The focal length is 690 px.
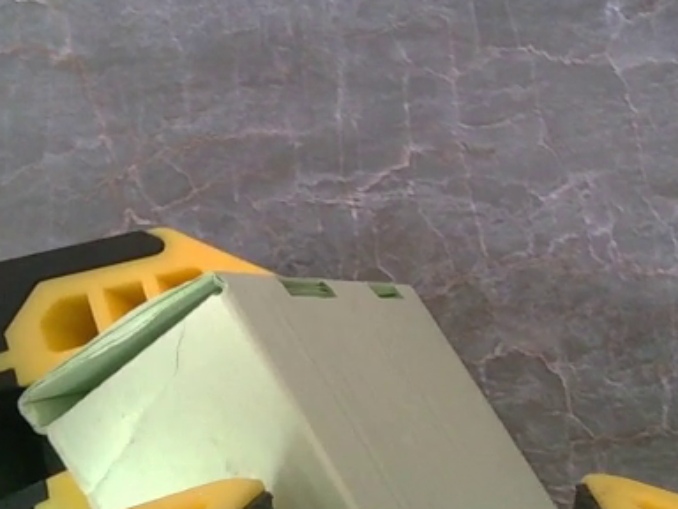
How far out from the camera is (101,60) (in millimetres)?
248

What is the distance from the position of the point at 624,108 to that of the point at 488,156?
1.44 inches

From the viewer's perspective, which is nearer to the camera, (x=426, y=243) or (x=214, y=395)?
(x=214, y=395)

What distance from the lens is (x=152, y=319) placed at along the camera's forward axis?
112 millimetres

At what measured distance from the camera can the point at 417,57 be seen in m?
0.19

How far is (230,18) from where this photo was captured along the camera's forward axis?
0.22 meters

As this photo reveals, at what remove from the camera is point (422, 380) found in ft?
0.49

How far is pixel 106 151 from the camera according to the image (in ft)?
0.81

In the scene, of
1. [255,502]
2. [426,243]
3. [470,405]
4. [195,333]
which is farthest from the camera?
[426,243]

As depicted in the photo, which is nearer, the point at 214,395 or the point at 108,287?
the point at 214,395

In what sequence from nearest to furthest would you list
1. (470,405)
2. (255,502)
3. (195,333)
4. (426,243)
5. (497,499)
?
(255,502)
(195,333)
(497,499)
(470,405)
(426,243)

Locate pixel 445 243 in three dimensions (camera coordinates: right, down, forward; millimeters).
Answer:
(29, -3, 187)

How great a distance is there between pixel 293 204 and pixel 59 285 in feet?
0.27

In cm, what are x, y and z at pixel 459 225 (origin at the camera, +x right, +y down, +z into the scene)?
(3.3, -0.8, 18.5)

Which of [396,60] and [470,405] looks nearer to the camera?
[470,405]

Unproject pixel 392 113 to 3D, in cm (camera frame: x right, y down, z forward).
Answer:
(1.5, -3.9, 19.4)

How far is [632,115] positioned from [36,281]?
139 mm

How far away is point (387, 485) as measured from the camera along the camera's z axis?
0.353 ft

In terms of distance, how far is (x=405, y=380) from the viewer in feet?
0.47

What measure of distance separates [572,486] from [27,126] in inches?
8.90

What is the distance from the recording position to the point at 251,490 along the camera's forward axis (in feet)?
0.29

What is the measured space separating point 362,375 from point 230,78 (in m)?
0.13

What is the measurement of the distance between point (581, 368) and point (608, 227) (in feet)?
0.12
